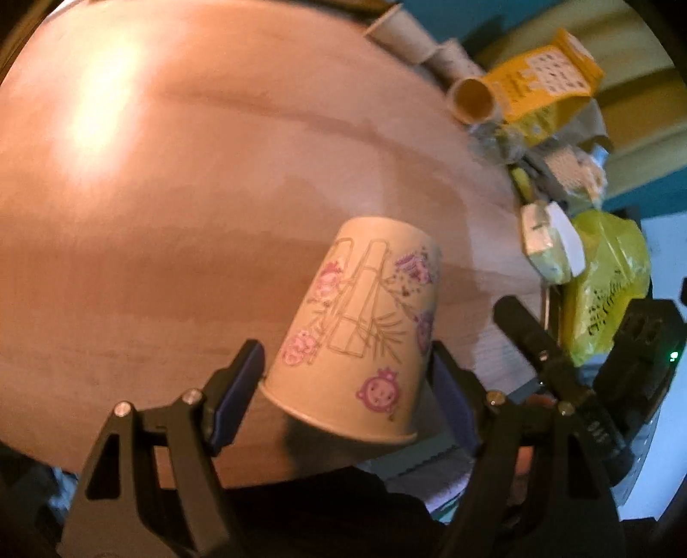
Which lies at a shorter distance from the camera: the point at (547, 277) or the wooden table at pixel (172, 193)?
the wooden table at pixel (172, 193)
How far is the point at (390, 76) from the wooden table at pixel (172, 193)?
26.9 centimetres
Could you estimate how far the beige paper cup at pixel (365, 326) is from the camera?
8.7 centimetres
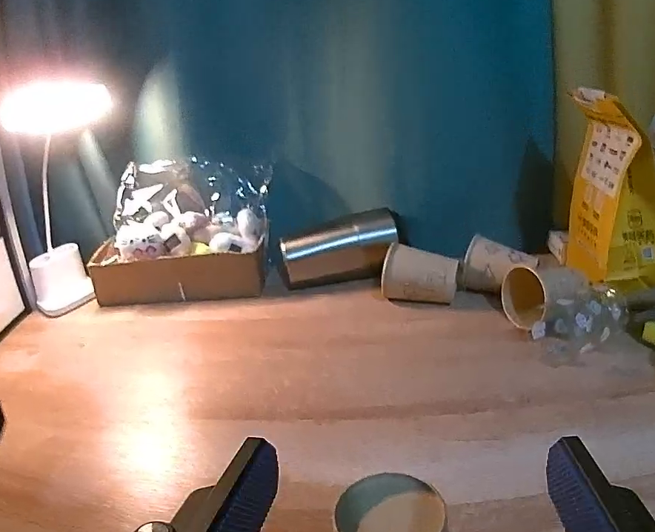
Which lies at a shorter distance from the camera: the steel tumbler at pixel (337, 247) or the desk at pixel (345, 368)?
the desk
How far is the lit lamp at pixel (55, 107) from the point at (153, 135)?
16.0 centimetres
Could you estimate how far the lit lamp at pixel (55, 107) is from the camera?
53.9 centimetres
